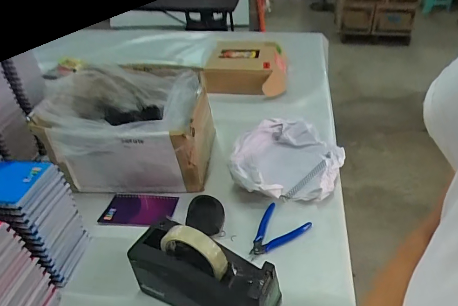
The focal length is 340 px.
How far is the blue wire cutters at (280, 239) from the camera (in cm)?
61.1
